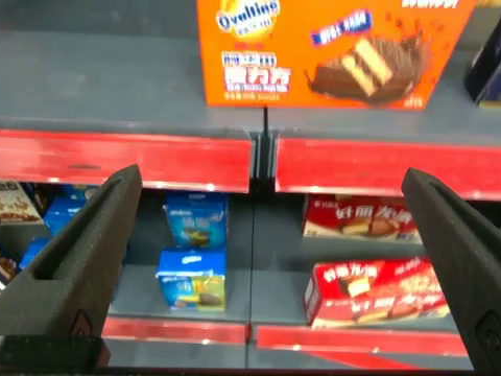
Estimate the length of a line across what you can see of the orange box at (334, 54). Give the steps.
Physical span: about 17.1 cm
Endpoints: (201, 54), (449, 54)
Apparent span = 449 - 201 = 248 px
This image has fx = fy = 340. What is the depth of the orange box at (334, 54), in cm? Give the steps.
Distance = focal length * physical span / apparent span = 340 * 17.1 / 248 = 23.4 cm
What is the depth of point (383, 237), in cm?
62.4
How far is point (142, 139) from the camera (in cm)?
25.1
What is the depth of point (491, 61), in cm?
25.4
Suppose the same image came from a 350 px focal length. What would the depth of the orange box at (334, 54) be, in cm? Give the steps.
Distance = focal length * physical span / apparent span = 350 * 17.1 / 248 = 24.1 cm
